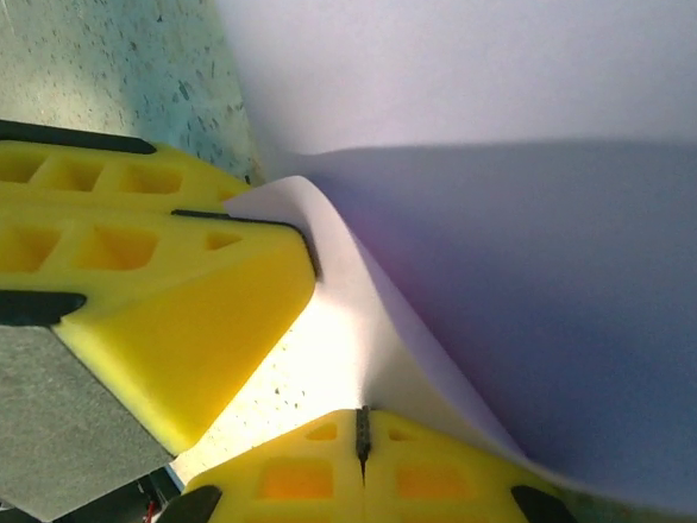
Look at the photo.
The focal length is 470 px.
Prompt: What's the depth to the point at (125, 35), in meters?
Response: 0.124 m.

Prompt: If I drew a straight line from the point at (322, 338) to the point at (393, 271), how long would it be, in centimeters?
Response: 3.0 cm.

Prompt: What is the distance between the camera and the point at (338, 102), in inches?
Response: 2.8 in.

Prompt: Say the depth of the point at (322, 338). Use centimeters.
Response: 9.9 cm.

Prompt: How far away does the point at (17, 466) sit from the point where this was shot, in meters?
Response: 0.072 m.

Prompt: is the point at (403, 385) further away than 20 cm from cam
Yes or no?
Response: No.

